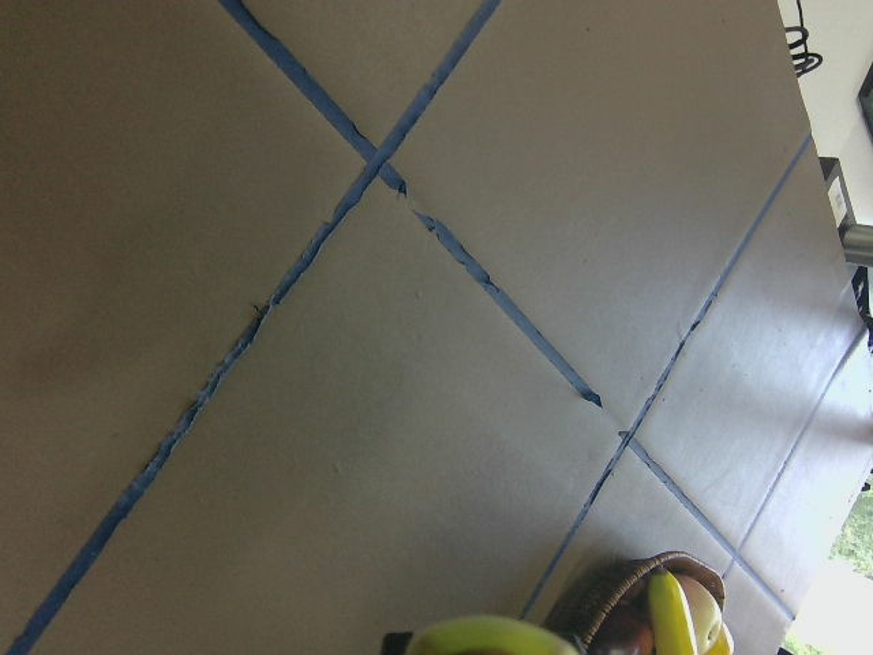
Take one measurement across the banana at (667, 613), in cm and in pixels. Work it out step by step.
Actual span ≈ 3.8 cm
Endpoints: (651, 616), (689, 610)
Span in pixels = √((689 - 651)² + (616 - 610)²) = 38 px
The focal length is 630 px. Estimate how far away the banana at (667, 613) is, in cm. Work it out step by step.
Distance = focal length · actual span / span in pixels = 630 · 3.8 / 38 = 63.0 cm
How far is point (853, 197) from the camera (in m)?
1.005
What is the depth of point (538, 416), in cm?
52.9
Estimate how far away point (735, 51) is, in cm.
56.8
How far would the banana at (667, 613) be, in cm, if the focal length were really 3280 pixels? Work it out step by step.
Distance = focal length · actual span / span in pixels = 3280 · 3.8 / 38 = 328.0 cm
